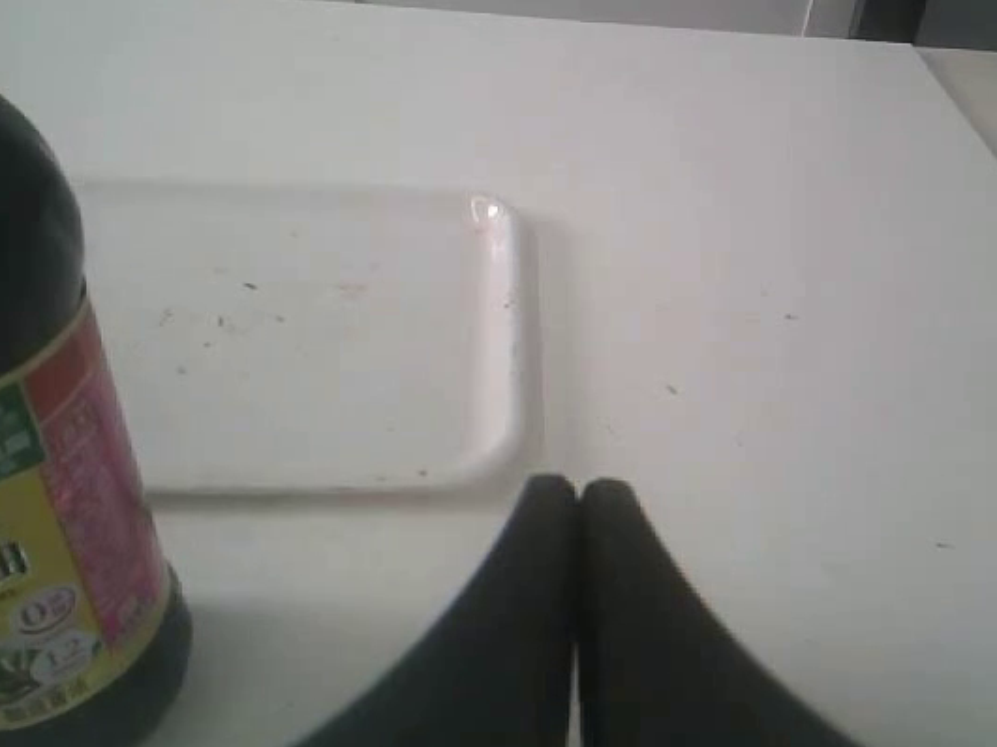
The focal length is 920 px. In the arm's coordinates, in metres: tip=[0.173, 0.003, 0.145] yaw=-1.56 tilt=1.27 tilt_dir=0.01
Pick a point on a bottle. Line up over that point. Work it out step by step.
Bottle: pixel (85, 622)
Where the gripper would land: below the picture
Error right in the picture ≈ -0.103 m
Error up in the picture ≈ 0.042 m
Picture right, in the arm's axes = (cos(yaw), sin(yaw)) = (cos(-1.56), sin(-1.56)) = (0.011, -1.000)
Picture up, in the arm's axes = (-sin(yaw), cos(yaw)) = (1.000, 0.011)
Move = error right × picture right + error up × picture up = -0.103 × (0.011, -1.000) + 0.042 × (1.000, 0.011) = (0.041, 0.103) m
Goal = tip + move = (0.173, 0.003) + (0.041, 0.103) = (0.214, 0.106) m
Length of the move = √(0.041² + 0.103²) = 0.111 m
Lined up before the move (within 0.02 m)? 0.111 ≥ 0.02, so no
